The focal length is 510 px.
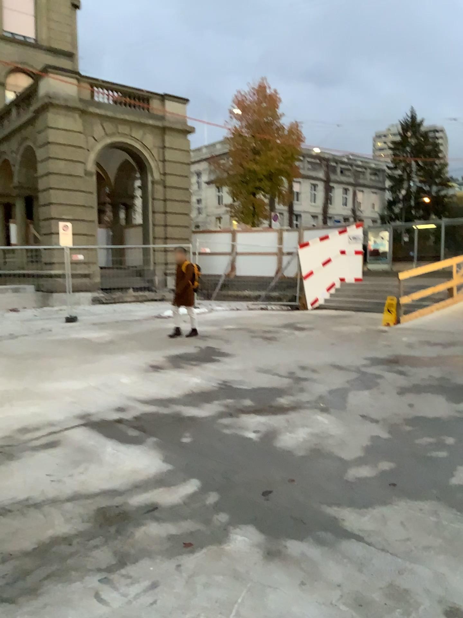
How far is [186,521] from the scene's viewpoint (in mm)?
2943

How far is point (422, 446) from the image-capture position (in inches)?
157

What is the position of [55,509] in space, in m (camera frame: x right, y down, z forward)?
(-1.07, 1.27, 3.14)

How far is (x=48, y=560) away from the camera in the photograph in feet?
8.59

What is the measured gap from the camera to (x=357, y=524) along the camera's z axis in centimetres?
285

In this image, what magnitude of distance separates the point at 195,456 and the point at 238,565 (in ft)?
4.74

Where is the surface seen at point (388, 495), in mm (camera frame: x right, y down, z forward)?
(983, 1200, 3195)

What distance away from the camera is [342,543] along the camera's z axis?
2.67 m

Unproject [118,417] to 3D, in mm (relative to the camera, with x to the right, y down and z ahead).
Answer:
(-1085, 1113, 4949)

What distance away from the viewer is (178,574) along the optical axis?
247 cm

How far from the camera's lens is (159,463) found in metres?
3.81

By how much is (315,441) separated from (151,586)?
2.08 m

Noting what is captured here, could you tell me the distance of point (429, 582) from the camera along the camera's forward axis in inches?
92.4

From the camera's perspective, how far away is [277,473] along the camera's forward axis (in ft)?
11.7
